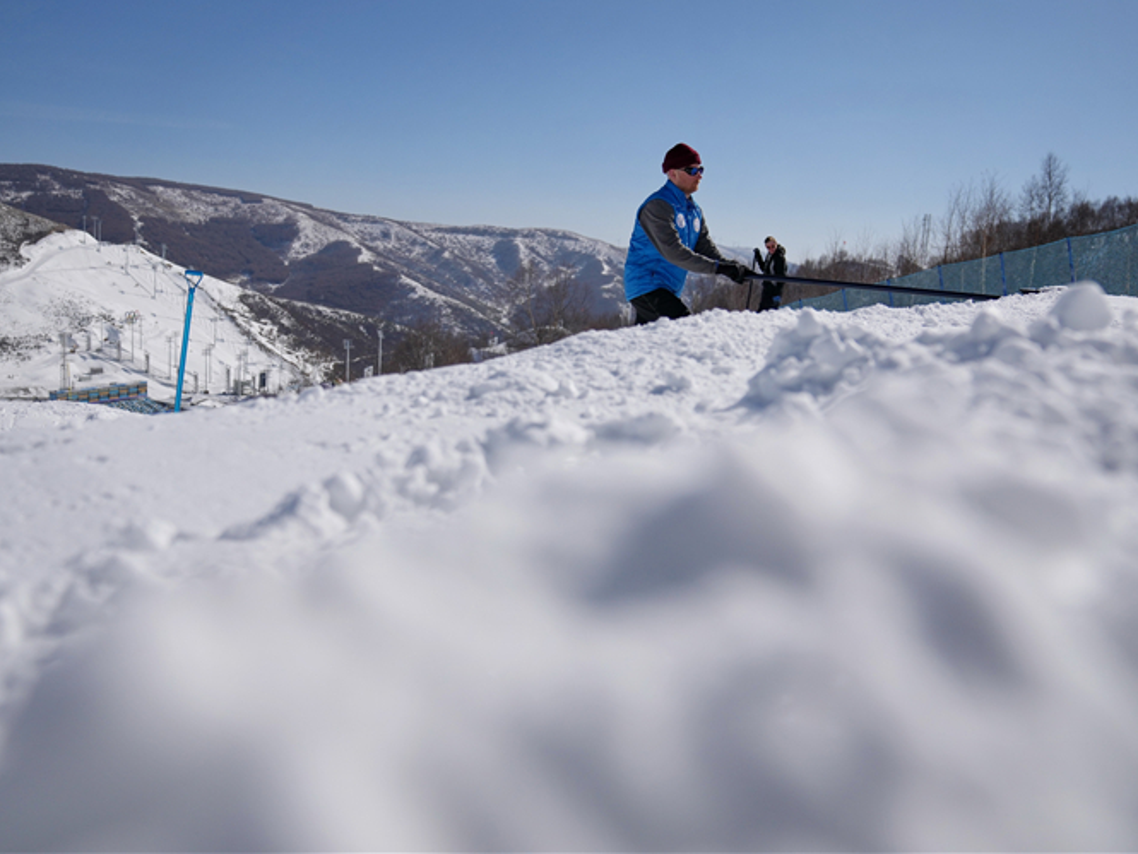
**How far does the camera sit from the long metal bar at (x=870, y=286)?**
approximately 4.48 m

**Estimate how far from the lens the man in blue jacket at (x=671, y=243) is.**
approximately 4.55 m

